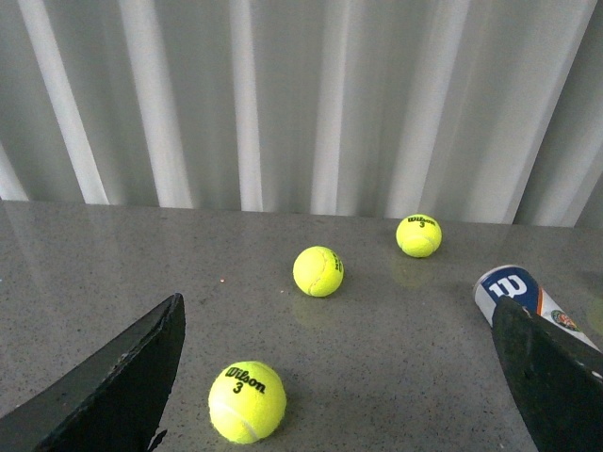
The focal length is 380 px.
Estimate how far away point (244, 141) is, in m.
0.64
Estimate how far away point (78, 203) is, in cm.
70.1
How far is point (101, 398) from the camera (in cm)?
6.4
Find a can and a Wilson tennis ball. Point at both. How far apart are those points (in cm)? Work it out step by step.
Can: pixel (512, 282), depth ≈ 42.4 cm
Wilson tennis ball: pixel (419, 233), depth ≈ 57.3 cm
Gap in the image plane ≈ 8.1 cm
Depth gap = 57.3 − 42.4 = 14.9 cm
Straight-line distance = √(gap in the image plane² + depth gap²) = √(8.1² + 14.9²) = 17.0 cm
